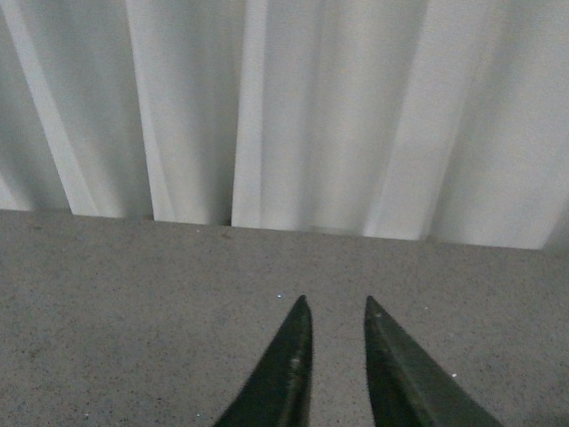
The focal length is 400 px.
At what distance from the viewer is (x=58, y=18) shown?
0.473 m

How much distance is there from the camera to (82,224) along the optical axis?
2.073ft

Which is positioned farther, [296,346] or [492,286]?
[492,286]

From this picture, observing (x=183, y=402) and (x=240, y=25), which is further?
(x=240, y=25)

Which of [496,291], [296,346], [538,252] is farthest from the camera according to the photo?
[538,252]

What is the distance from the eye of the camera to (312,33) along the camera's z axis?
1.496 feet

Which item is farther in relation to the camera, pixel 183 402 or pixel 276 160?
pixel 276 160

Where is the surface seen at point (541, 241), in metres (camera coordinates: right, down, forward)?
(0.388, 0.041, 0.588)

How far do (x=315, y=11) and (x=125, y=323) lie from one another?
1.341 feet

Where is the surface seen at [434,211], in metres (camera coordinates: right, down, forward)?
(0.221, -0.002, 0.584)

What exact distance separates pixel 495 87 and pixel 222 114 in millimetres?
343

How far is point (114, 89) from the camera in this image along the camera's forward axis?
53.7 centimetres

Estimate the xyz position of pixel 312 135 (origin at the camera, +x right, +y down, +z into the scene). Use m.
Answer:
(0.037, -0.102, 0.532)

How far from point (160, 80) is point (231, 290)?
0.272m

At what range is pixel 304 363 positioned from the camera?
73mm

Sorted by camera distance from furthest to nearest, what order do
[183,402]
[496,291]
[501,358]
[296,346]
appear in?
[496,291] → [501,358] → [183,402] → [296,346]

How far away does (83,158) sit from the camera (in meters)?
0.567

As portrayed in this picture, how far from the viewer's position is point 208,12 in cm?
47.4

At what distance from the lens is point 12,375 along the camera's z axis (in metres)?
0.395

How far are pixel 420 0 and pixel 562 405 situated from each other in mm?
436

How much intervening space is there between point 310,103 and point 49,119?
0.342 m

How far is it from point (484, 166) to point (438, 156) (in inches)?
2.64

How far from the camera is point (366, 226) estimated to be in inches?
23.90
